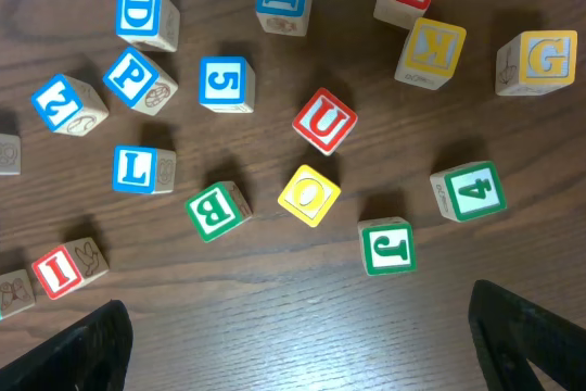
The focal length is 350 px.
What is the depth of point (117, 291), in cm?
27.0
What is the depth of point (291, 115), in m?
0.250
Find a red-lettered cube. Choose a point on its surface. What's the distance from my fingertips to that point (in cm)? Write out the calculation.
Where the fingertips would meet: pixel (287, 323), depth ≈ 9.5 cm
Red-lettered cube: pixel (325, 124), depth ≈ 21.8 cm
Ahead = object depth − fingertip depth = 21.8 − 9.5 = 12.3 cm
Right of the fingertips ≈ 2.3 cm
Down from the fingertips ≈ -7.8 cm
Distance = √(ahead² + right² + down²) = √(12.3² + 2.3² + (-7.8)²) = 14.7 cm
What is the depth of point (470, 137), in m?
0.238
